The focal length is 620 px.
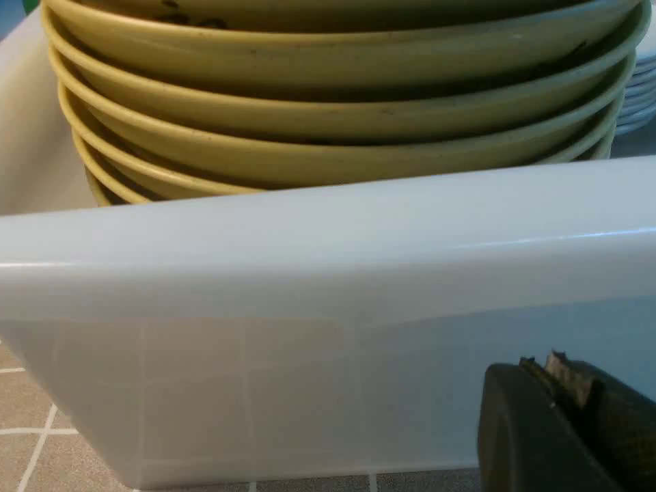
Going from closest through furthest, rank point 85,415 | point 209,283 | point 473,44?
point 209,283 < point 473,44 < point 85,415

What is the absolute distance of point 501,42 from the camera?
0.491 feet

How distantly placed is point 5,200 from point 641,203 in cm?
19.1

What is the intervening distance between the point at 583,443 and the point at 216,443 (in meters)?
0.149

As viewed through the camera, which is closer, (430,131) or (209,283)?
(209,283)

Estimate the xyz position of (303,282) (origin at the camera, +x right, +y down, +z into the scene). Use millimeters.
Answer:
(-5, 7, 122)

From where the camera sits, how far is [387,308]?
12.5cm

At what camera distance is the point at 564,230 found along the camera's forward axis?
0.125 meters

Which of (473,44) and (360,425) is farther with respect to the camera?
(360,425)

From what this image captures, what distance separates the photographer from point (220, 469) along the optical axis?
22.5 centimetres

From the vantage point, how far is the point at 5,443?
27.0 centimetres

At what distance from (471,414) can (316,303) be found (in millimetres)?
103

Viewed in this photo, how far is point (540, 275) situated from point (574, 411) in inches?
1.22

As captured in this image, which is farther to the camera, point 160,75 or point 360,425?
point 360,425

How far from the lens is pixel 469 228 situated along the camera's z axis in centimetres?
12.7

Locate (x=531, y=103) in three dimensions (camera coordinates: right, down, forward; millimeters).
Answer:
(53, -38, 166)

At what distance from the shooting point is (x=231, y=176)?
166mm

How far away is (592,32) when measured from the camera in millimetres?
166

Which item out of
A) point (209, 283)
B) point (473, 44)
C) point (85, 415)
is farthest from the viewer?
point (85, 415)

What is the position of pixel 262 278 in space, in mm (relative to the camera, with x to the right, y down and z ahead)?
(-13, 6, 122)

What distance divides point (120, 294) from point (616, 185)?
106 mm

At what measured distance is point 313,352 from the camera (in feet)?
0.590

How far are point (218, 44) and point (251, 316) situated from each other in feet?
0.215
